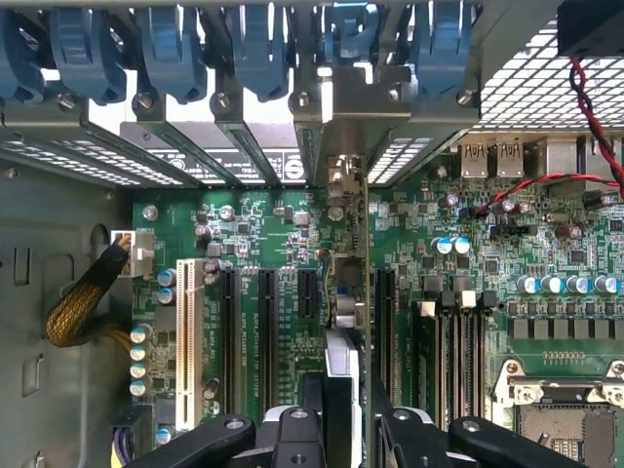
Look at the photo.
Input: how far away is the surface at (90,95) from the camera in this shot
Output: 9 centimeters
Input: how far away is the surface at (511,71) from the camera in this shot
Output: 11 centimeters
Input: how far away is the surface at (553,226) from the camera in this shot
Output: 20 centimeters
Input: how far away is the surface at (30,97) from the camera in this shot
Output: 9 centimeters
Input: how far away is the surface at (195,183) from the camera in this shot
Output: 20 centimeters
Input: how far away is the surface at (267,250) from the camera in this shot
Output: 21 centimeters
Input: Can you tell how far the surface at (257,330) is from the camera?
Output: 21 centimeters
